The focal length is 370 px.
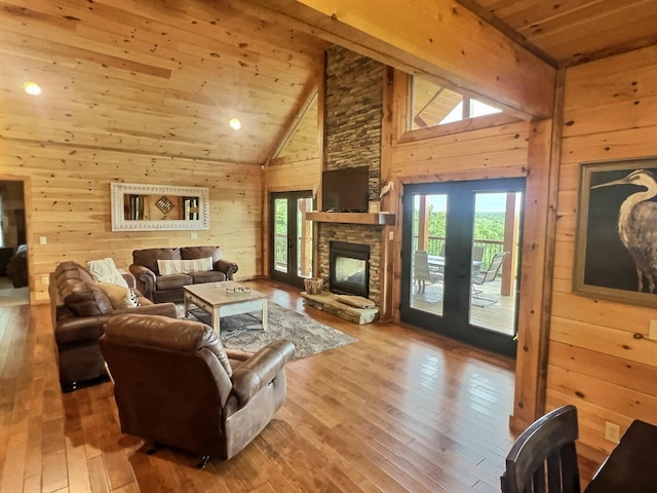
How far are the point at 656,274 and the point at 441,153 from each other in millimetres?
2849

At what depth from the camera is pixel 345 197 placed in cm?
581

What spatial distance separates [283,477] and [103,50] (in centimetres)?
548

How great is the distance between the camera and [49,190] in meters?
6.19

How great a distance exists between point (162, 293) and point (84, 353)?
283cm

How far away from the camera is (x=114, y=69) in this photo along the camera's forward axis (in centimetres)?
516

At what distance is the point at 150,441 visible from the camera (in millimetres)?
2461

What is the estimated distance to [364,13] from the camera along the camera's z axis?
128cm

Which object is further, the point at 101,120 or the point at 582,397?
the point at 101,120

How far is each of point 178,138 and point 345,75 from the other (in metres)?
3.41

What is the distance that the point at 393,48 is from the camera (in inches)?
55.0

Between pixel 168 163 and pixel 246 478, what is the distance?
6.56 meters

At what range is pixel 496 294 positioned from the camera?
16.6ft

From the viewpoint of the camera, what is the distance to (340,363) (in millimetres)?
3945

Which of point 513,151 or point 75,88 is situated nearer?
point 513,151

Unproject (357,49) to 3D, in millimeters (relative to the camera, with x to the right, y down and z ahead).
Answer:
(115, -776, 1442)

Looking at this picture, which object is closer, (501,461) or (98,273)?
(501,461)

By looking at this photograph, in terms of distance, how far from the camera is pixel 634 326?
221 cm

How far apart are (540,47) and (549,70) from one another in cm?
28

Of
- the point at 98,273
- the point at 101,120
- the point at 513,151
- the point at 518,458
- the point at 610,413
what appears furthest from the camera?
the point at 101,120

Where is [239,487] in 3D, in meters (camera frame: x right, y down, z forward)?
(-0.53, 1.43, 2.16)

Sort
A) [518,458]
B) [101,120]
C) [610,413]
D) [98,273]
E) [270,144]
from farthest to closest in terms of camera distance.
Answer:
1. [270,144]
2. [101,120]
3. [98,273]
4. [610,413]
5. [518,458]

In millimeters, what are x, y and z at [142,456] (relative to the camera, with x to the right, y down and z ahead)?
(-1232, 1388, 2416)
